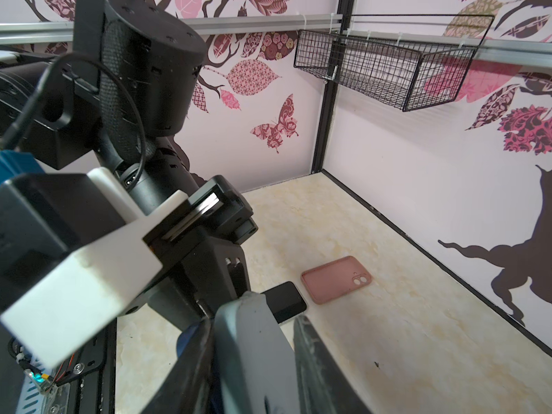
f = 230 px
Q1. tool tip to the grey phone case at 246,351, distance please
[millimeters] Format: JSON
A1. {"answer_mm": 7}

